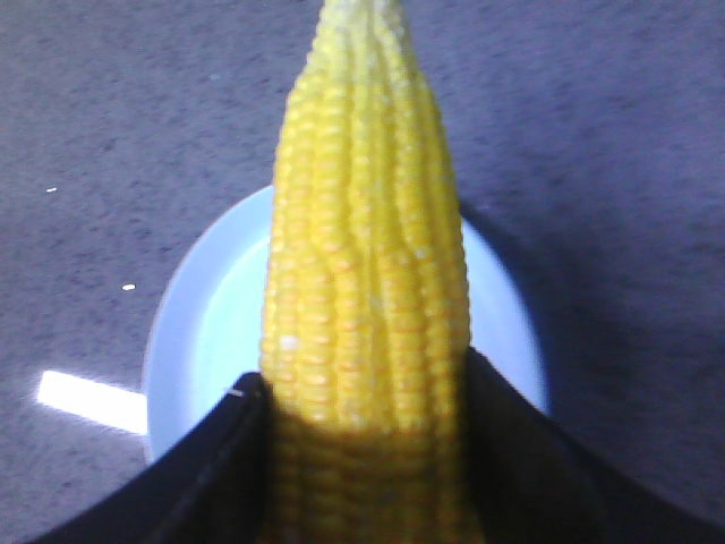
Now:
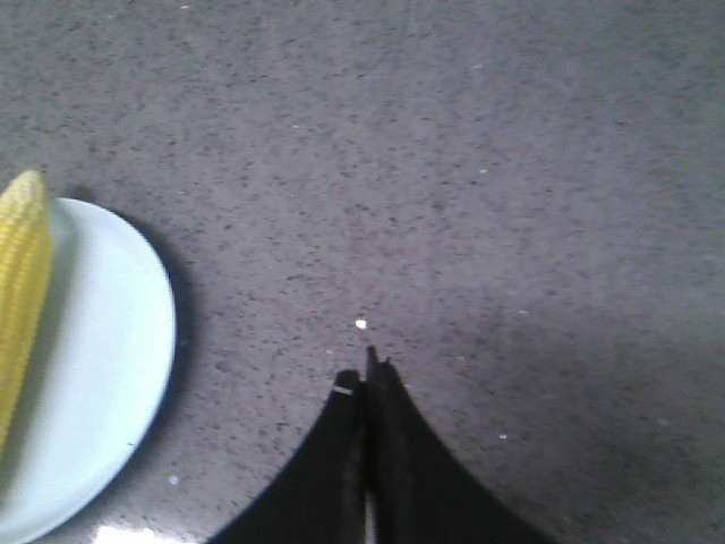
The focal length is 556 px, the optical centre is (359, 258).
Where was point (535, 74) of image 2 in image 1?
out of view
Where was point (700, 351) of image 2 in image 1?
out of view
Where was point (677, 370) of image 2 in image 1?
out of view
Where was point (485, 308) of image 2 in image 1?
out of view
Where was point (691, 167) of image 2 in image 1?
out of view
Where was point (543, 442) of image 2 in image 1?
out of view
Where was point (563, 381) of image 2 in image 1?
out of view
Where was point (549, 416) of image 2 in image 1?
out of view
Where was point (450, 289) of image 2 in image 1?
out of view
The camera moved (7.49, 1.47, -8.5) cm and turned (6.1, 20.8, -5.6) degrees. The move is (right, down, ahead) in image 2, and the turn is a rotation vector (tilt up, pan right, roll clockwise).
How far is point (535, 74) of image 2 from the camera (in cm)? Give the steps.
Match in image 1: out of view, so can't triangulate
Depth ≈ 34.5 cm
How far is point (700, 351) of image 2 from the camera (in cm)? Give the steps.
Match in image 1: out of view, so can't triangulate
Depth ≈ 27.4 cm
